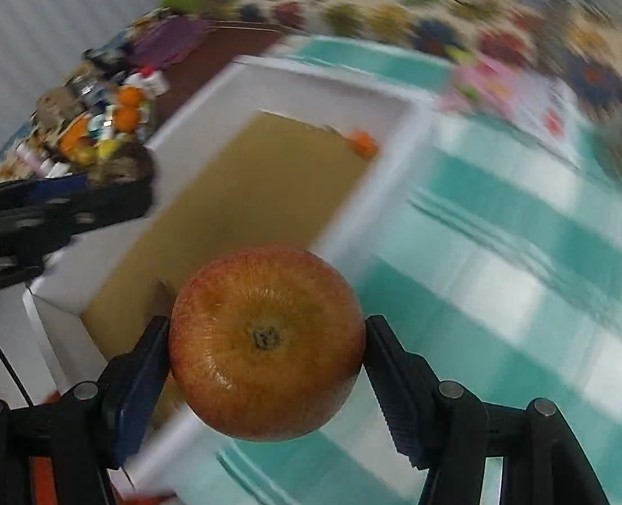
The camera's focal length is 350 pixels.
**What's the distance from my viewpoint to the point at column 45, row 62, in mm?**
1777 mm.

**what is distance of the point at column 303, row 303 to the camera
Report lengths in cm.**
10.2 cm.

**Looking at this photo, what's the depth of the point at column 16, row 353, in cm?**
119.2 cm.

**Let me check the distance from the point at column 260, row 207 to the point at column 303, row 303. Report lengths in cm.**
35.6 cm.

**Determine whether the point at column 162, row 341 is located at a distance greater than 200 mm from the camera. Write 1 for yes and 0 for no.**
0

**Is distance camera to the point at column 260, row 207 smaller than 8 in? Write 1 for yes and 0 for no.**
0

